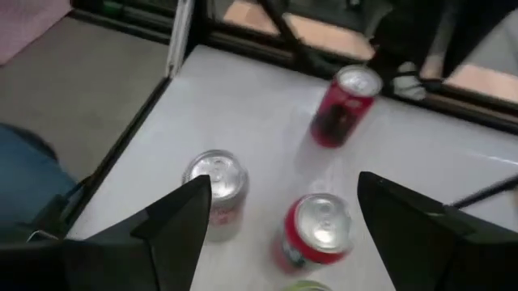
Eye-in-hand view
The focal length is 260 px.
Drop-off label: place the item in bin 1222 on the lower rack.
Tell the distance of the fingers tips to the spot at (319, 226). 5.5 in
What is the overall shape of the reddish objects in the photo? upright cylinders
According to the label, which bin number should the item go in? bin 1222
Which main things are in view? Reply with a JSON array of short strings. ["red can", "dark red can", "silver-topped can", "white tabletop", "black gripper fingers", "blue fabric-like item"]
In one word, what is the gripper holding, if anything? Nothing
